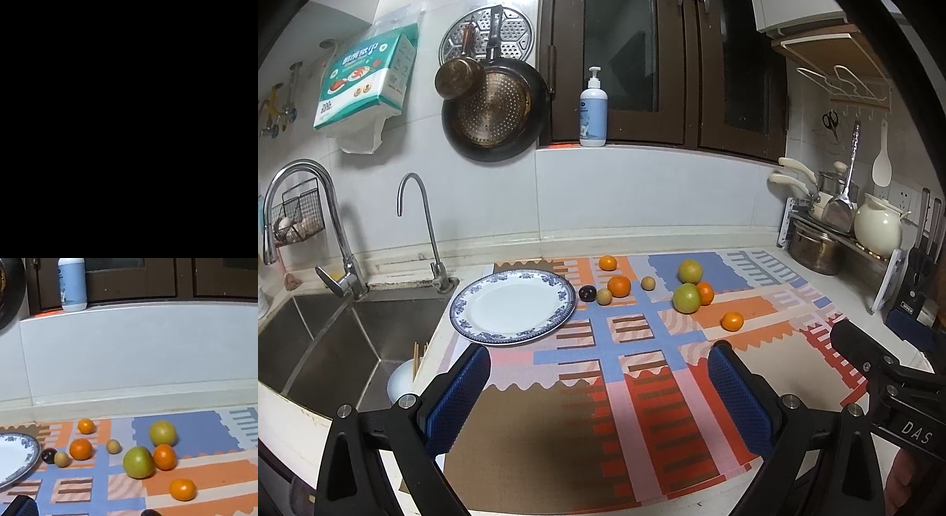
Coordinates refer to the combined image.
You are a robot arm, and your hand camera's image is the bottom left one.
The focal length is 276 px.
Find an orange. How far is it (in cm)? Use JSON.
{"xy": [164, 457], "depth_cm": 41.9}
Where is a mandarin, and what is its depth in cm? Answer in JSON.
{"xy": [182, 489], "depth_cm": 35.7}
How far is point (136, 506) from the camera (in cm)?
35.7
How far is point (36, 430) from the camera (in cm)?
58.0
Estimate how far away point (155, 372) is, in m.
0.625
